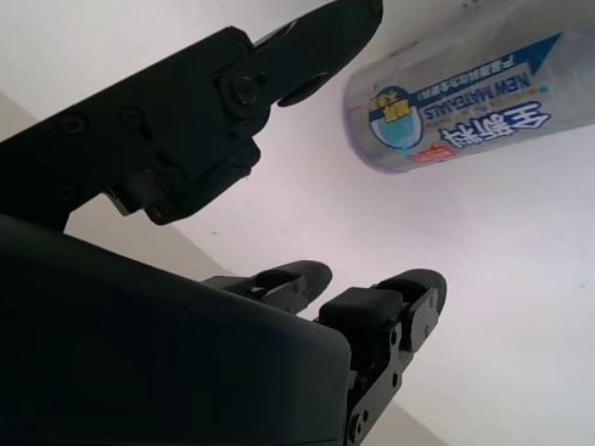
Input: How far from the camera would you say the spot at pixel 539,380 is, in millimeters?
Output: 337 millimeters
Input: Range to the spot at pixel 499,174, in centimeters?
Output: 21.7 centimeters
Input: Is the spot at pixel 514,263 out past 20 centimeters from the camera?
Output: Yep
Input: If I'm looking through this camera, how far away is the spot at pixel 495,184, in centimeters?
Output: 22.4 centimeters
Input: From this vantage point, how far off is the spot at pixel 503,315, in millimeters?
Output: 301 millimeters
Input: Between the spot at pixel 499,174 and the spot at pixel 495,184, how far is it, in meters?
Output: 0.007 meters
